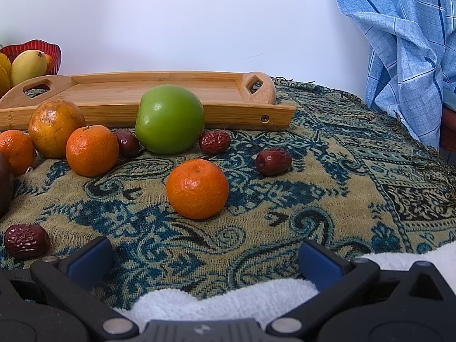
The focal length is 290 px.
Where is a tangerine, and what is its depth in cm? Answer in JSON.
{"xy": [197, 188], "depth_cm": 16.2}
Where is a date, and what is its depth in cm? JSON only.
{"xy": [26, 240], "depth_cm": 13.4}
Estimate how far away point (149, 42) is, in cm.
67.1
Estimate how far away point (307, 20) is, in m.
0.625
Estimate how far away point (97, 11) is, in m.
0.630
